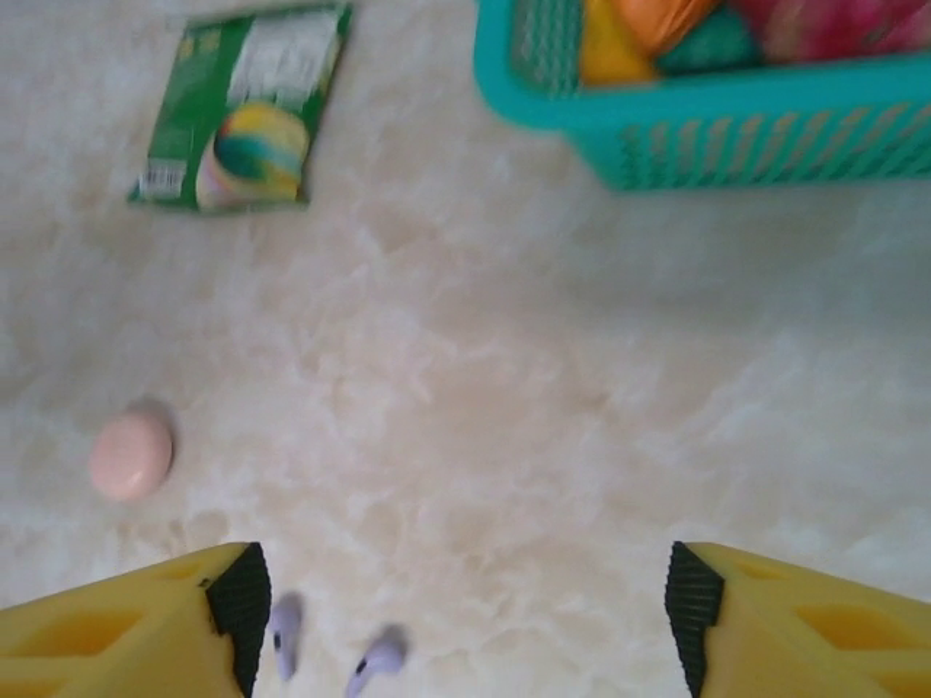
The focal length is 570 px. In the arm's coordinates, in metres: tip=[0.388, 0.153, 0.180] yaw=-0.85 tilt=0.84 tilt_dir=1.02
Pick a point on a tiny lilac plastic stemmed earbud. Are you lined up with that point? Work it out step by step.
Tiny lilac plastic stemmed earbud: at (386, 655)
Where the gripper would land if lowered straight down: (589, 563)
Error right in the image ≈ -0.089 m
Error up in the image ≈ -0.038 m
Image right, in the arm's axes = (cos(yaw), sin(yaw)) = (cos(-0.85), sin(-0.85)) = (0.660, -0.751)
Image up, in the arm's axes = (-sin(yaw), cos(yaw)) = (0.751, 0.660)
Move = error right × image right + error up × image up = -0.089 × (0.660, -0.751) + (-0.038) × (0.751, 0.660) = (-0.087, 0.042) m
Target = tip + move = (0.388, 0.153) + (-0.087, 0.042) = (0.301, 0.195) m
Length of the move = √((-0.087)² + 0.042²) = 0.097 m
Lined up (within 0.02 m)? 0.097 ≥ 0.02, so no
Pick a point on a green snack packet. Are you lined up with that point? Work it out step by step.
Green snack packet: at (237, 124)
Where the gripper would land if lowered straight down: (589, 563)
Error right in the image ≈ -0.185 m
Error up in the image ≈ 0.250 m
Image right, in the arm's axes = (cos(yaw), sin(yaw)) = (cos(-0.85), sin(-0.85)) = (0.660, -0.751)
Image up, in the arm's axes = (-sin(yaw), cos(yaw)) = (0.751, 0.660)
Move = error right × image right + error up × image up = -0.185 × (0.660, -0.751) + 0.250 × (0.751, 0.660) = (0.066, 0.304) m
Target = tip + move = (0.388, 0.153) + (0.066, 0.304) = (0.454, 0.457) m
Length of the move = √(0.066² + 0.304²) = 0.311 m
Lined up (within 0.02 m)? 0.311 ≥ 0.02, so no
